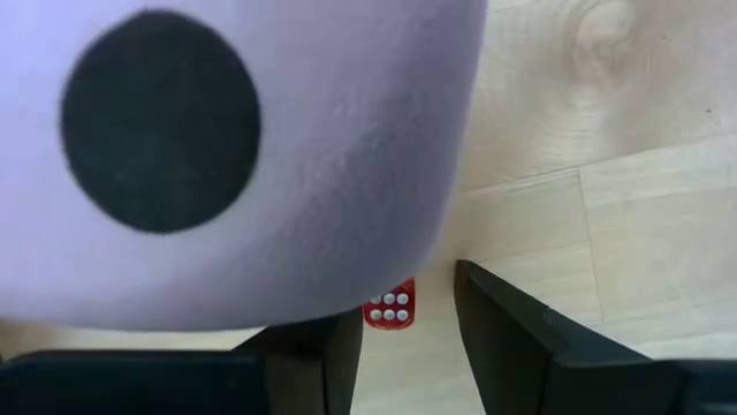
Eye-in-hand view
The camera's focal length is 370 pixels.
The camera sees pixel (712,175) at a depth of 0.104 meters.
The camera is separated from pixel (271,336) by 0.064 meters.
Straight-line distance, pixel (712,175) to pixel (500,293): 0.076 meters.
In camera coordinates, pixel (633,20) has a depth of 0.099 meters.
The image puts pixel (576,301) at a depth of 0.114 meters.
